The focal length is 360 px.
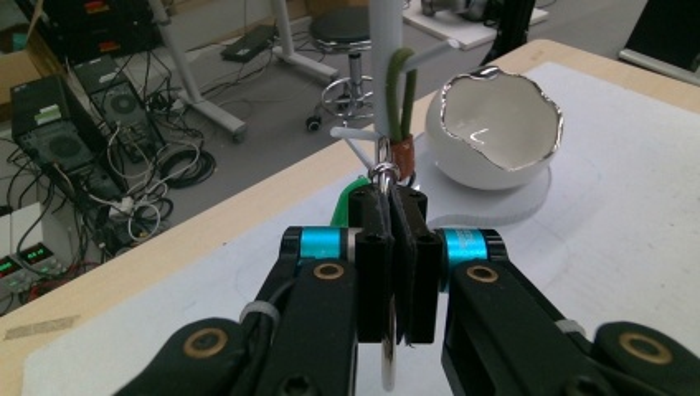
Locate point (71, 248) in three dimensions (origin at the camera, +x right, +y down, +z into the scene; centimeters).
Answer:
(-97.2, 17.5, 124.1)

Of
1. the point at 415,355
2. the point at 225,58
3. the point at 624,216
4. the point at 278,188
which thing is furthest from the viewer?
the point at 225,58

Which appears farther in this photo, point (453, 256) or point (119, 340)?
point (119, 340)

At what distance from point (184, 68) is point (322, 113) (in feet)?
2.137

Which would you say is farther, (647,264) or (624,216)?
(624,216)

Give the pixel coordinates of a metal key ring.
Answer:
(388, 362)

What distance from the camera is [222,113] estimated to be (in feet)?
5.376

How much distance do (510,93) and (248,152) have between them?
1.308 meters

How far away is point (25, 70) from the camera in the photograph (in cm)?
172.2

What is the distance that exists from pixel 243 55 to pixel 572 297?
216.3 cm

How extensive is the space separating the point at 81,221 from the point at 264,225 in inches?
49.57

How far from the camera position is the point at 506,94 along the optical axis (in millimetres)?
392

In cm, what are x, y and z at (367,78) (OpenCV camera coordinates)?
(7.6, -53.6, 160.3)

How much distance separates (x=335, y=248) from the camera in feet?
0.285

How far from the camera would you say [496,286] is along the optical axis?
0.225 ft

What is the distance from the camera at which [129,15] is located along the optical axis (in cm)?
215.9

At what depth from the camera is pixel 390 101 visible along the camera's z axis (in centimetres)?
24.2

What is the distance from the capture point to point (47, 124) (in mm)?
1135
